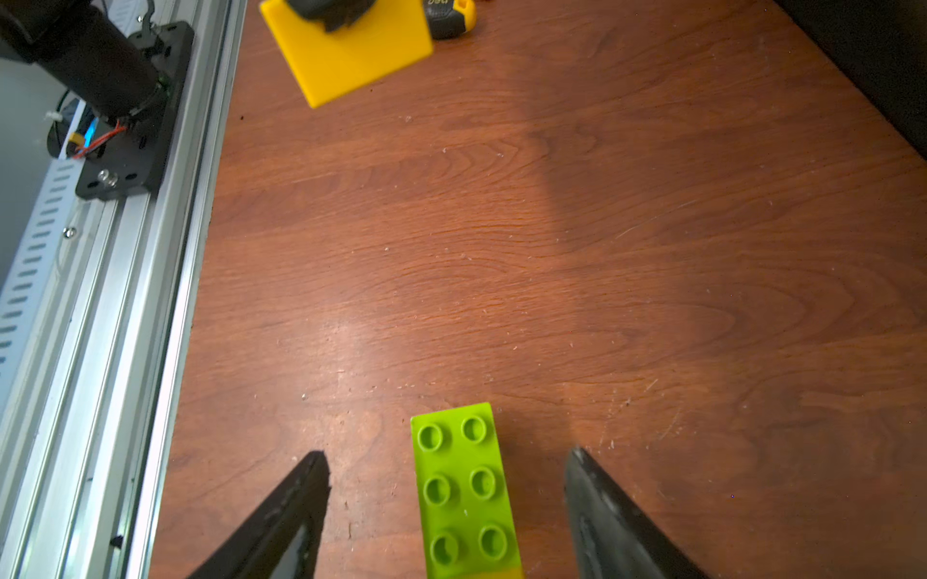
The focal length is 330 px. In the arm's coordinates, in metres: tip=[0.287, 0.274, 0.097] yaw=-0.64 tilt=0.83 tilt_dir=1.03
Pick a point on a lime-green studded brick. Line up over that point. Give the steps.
Lime-green studded brick: pixel (468, 527)
Spot straight below the gripper: (457, 459)
Gap right in the image ≈ 0.004 m
Gap up in the image ≈ -0.019 m
Image right, in the arm's axes = (cos(yaw), sin(yaw)) = (cos(-0.64), sin(-0.64)) = (0.802, -0.597)
Image up, in the arm's axes = (-sin(yaw), cos(yaw)) = (0.597, 0.802)
Move = gap right × image right + gap up × image up = 0.004 × (0.802, -0.597) + (-0.019) × (0.597, 0.802) = (-0.008, -0.018) m
New position = tip + move = (0.287, 0.274) + (-0.008, -0.018) = (0.279, 0.256) m
Length of the move = √((-0.008)² + (-0.018)²) = 0.01970 m
Lined up to begin with (within 0.02 m)? 0.01970 < 0.02, so yes
